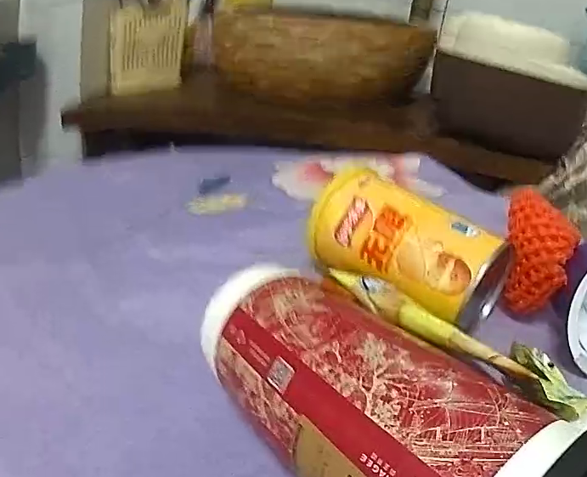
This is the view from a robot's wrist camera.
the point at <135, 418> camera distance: 23.1 centimeters
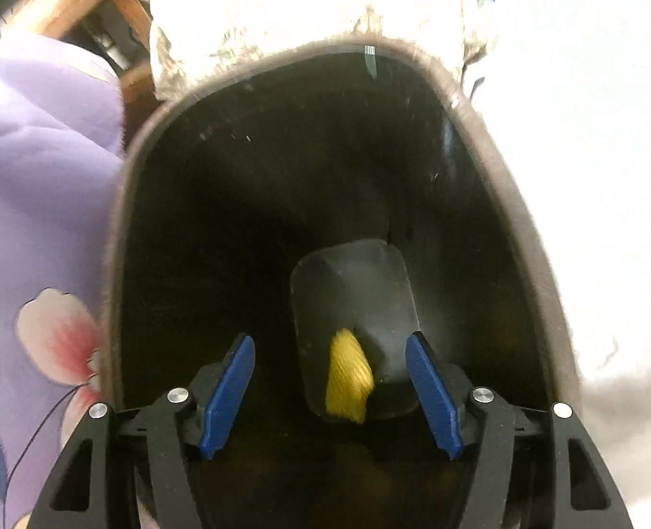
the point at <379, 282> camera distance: 37.1 centimeters
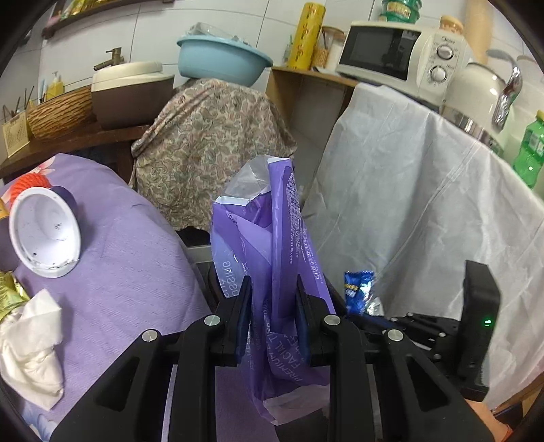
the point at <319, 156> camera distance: 88.9 centimeters
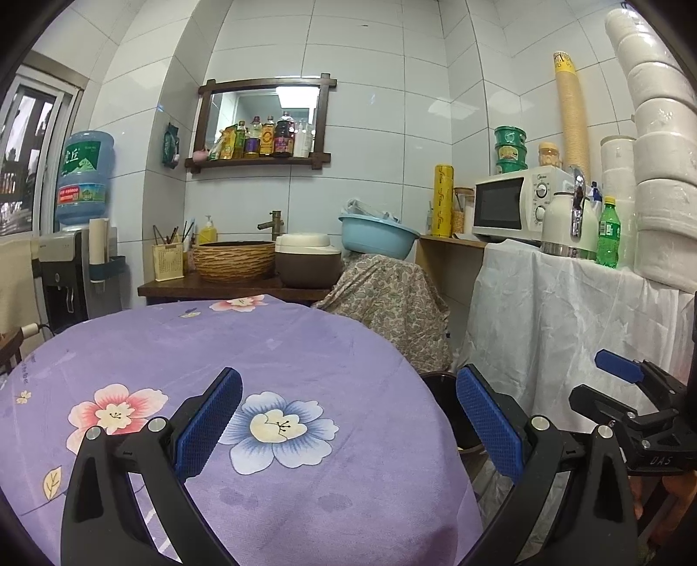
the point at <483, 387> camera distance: 8.8 centimeters
